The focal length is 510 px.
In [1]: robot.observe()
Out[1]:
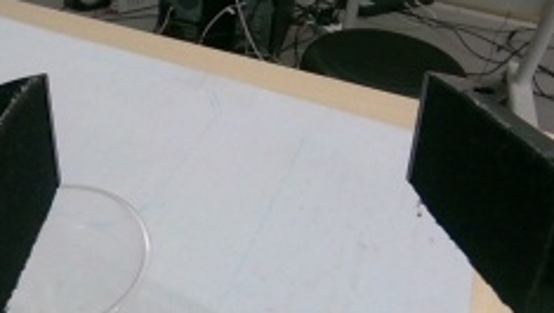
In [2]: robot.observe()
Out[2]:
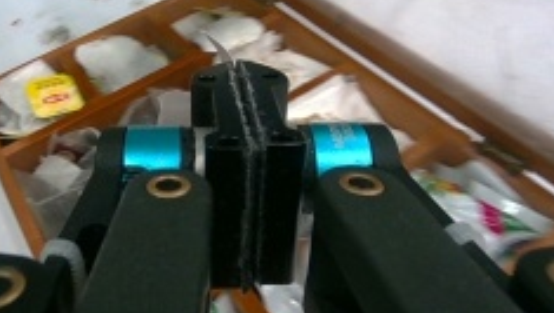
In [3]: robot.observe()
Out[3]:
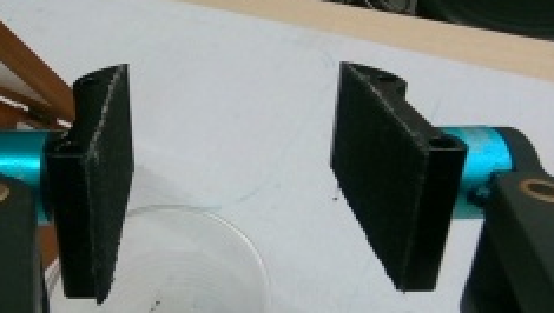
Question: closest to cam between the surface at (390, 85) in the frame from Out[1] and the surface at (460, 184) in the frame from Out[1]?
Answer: The surface at (460, 184) in the frame from Out[1]

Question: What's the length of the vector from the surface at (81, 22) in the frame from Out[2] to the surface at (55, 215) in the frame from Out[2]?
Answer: 22.8 cm

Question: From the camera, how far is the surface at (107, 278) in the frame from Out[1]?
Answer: 19.9 cm

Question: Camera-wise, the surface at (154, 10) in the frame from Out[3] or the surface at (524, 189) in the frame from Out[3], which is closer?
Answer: The surface at (524, 189) in the frame from Out[3]

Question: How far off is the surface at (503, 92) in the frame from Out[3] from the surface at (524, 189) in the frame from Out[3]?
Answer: 31.1 cm

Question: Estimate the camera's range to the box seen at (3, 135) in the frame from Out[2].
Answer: 26.5 cm

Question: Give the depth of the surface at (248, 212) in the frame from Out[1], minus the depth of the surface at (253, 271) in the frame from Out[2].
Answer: 23.5 cm

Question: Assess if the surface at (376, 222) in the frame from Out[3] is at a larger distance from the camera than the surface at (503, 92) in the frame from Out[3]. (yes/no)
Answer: No

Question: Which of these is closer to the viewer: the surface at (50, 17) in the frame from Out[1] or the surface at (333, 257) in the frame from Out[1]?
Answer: The surface at (333, 257) in the frame from Out[1]

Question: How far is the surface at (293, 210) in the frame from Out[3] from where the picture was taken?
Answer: 29.4 cm

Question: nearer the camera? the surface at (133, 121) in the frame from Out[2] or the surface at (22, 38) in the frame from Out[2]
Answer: The surface at (133, 121) in the frame from Out[2]

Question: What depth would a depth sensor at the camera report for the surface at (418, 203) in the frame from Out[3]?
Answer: 8.3 cm

